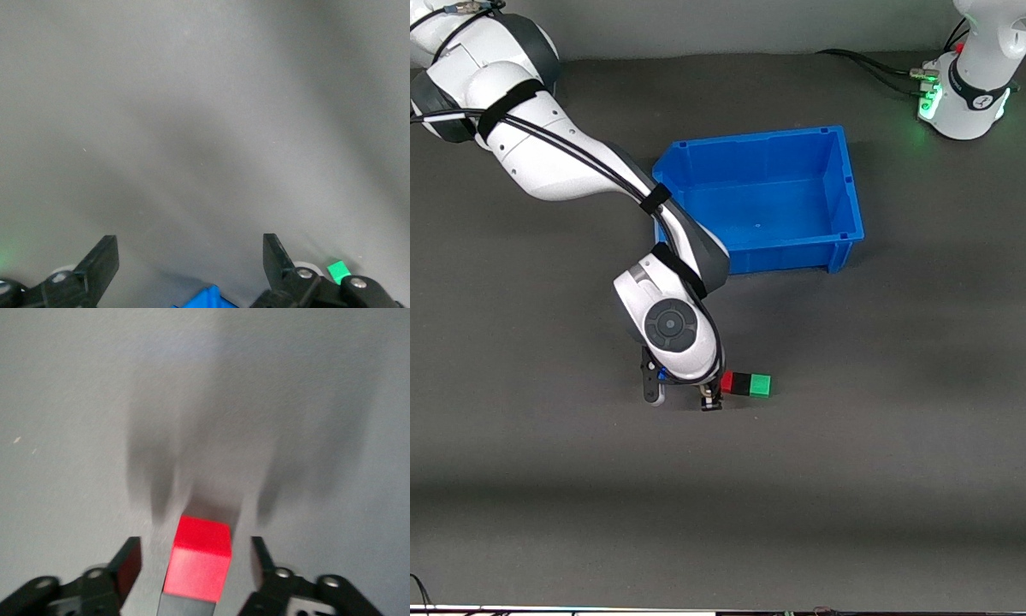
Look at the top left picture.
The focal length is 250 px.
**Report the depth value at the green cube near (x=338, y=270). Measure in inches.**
21.3 in

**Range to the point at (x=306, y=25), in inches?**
14.7 in

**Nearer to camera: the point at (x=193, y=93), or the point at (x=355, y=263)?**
The point at (x=193, y=93)

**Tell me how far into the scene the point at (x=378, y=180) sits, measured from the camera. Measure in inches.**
18.7 in

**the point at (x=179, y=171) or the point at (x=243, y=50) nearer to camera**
The point at (x=243, y=50)

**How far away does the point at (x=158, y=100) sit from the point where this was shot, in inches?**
16.3 in

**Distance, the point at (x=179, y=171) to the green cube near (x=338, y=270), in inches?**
16.3 in

